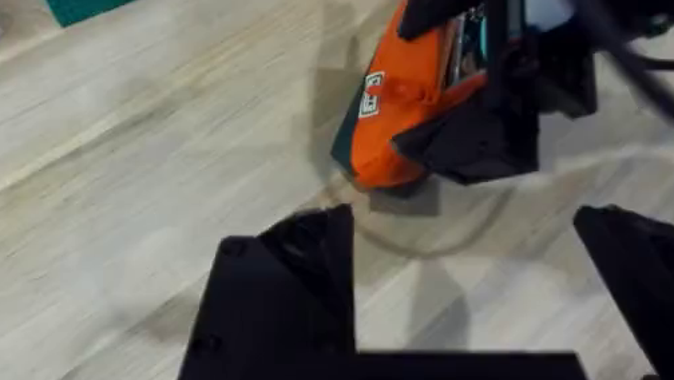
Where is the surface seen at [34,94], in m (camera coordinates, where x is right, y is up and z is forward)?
(-0.235, 0.074, 0.386)

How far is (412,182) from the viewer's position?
1.359ft

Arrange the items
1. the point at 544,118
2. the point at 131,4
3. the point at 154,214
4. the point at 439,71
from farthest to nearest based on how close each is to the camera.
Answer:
the point at 544,118 > the point at 131,4 > the point at 154,214 > the point at 439,71

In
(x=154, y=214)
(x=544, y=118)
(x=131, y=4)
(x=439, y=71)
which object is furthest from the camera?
(x=544, y=118)

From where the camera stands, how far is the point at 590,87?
25.1 cm

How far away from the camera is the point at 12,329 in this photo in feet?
1.127

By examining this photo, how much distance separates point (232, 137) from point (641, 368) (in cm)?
39.3

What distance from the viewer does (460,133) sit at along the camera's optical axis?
0.253 meters

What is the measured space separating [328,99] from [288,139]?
0.052m

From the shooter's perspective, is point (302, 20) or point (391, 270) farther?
point (302, 20)

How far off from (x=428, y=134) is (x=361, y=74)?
164 millimetres

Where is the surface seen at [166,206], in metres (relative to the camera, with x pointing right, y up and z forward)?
(-0.130, -0.013, 0.380)

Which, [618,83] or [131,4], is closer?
[131,4]

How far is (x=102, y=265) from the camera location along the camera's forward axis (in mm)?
362

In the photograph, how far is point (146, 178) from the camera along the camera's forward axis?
1.256 feet

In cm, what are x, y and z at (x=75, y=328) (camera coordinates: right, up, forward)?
(-18.2, -9.7, 34.9)

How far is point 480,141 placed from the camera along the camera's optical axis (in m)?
0.245

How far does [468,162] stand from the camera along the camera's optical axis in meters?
0.253

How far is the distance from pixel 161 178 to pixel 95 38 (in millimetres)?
133

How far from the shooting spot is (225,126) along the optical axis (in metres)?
0.403

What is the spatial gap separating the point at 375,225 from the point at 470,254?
8.4 centimetres

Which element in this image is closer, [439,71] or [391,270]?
[439,71]

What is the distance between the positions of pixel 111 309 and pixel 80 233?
0.200 feet
